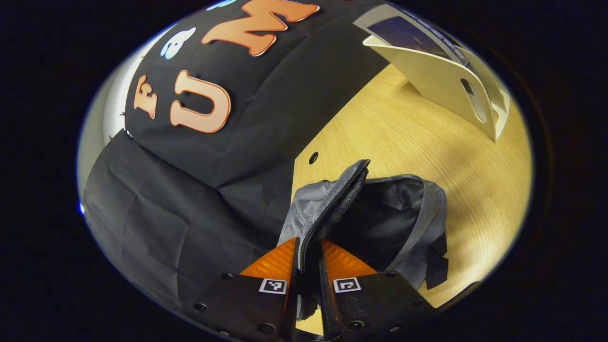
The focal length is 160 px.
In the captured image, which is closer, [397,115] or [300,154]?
[397,115]

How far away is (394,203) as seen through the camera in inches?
7.45

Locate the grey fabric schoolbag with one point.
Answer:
[418,209]

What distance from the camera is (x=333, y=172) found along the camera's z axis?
1.385 ft

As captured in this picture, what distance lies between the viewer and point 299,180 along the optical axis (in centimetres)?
59.1

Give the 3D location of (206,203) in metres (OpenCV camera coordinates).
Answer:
(-0.563, 0.196, 0.751)

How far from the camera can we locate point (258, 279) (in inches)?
2.45

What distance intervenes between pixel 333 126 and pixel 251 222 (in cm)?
72.7

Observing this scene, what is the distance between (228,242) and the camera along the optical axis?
2.191 ft

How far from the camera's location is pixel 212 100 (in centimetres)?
47.5

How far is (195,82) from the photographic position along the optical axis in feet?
1.25

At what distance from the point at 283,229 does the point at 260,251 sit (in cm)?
45.2

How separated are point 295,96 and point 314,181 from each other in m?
0.36

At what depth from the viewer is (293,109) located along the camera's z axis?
54.8 centimetres

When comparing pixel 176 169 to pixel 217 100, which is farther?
pixel 176 169

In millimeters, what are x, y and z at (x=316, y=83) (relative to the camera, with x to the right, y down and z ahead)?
(50, -380, 465)

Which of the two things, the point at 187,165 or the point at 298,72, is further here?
the point at 187,165

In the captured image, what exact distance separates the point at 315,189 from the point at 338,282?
1.105ft
